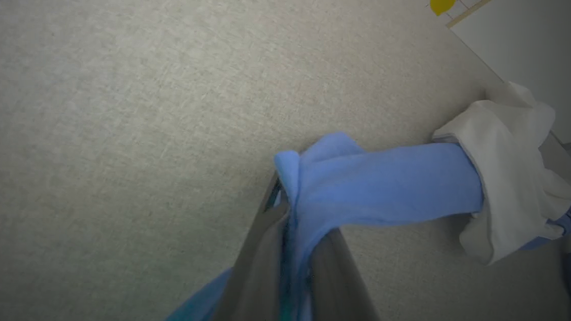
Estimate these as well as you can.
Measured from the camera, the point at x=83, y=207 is 12 cm away.
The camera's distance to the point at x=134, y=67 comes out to 14 cm.
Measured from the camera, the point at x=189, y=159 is 15 cm away.
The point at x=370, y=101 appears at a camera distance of 22 cm.
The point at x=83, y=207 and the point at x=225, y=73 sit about 11 cm from each other.
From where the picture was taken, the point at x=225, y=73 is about 17 cm away.
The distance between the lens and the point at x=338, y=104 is 20 cm.
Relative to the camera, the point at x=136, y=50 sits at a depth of 15 cm.
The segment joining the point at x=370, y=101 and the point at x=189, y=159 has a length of 16 cm.
